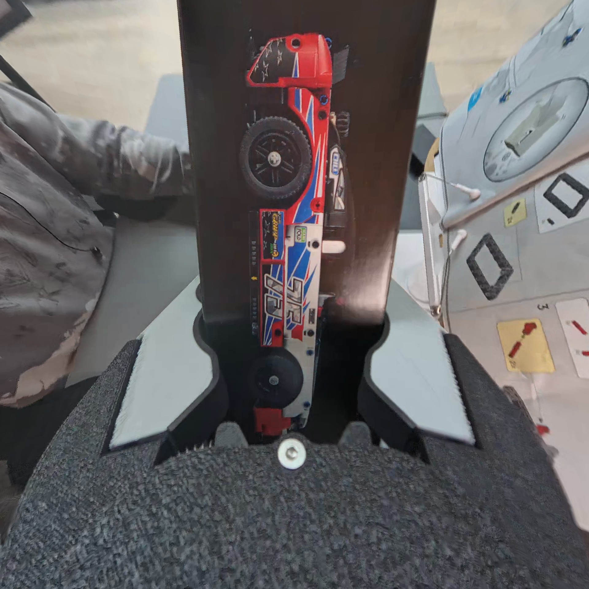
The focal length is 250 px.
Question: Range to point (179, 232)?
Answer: Somewhere near 53.1 centimetres.

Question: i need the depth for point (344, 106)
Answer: Estimated at 7.1 centimetres.

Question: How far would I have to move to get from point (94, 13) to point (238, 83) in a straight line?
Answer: Roughly 351.0 centimetres.

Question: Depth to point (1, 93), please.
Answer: Roughly 34.4 centimetres from the viewpoint.

